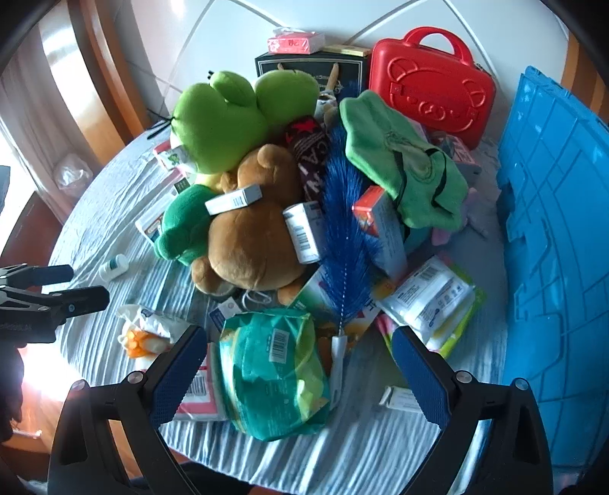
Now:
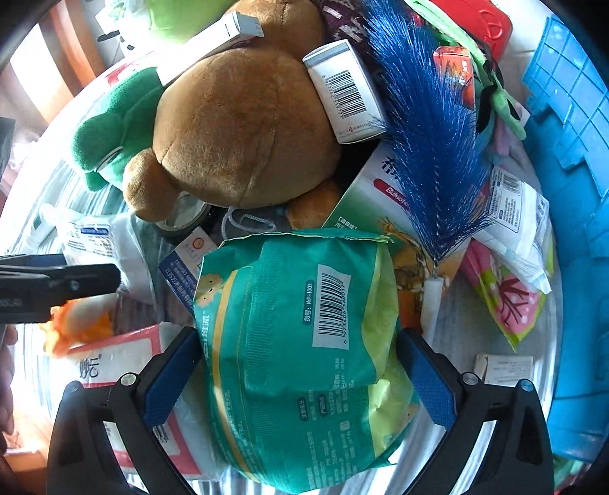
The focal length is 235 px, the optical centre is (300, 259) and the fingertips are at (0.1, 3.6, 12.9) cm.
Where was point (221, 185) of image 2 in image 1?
[242, 283]
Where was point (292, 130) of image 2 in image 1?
[274, 260]
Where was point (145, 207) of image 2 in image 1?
[205, 287]
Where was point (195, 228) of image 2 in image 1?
[229, 297]
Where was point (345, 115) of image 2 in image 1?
[302, 249]
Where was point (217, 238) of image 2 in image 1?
[240, 304]
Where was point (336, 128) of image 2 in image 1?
[298, 255]
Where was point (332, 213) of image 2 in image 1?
[296, 298]
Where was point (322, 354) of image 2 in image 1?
[273, 365]
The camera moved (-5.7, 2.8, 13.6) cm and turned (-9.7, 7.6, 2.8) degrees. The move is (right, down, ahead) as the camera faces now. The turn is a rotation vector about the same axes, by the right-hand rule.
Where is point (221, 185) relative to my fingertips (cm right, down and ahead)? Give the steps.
Match in image 1: (242, 283)
Lens distortion: too large to triangulate
Estimated depth: about 11.8 cm
Right of the camera: about -4.3 cm
Down from the camera: about -4.0 cm
Offset = (right, down, depth) - fingertips = (-4.3, -4.0, 11.8) - (0.1, 3.6, 12.9) = (-4.4, -7.6, -1.1) cm
If I closed now, would that point be between the fingertips? no
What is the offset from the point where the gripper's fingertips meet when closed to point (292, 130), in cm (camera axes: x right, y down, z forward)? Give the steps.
Match in image 1: (274, 260)
Lens distortion: too large to triangulate
Estimated depth: about 11.1 cm
Right of the camera: about -0.5 cm
Down from the camera: about -6.8 cm
Offset = (right, down, depth) - fingertips = (-0.5, -6.8, 11.1) - (0.1, 3.6, 12.9) = (-0.6, -10.4, -1.8) cm
If I closed now, would that point be between the fingertips? no
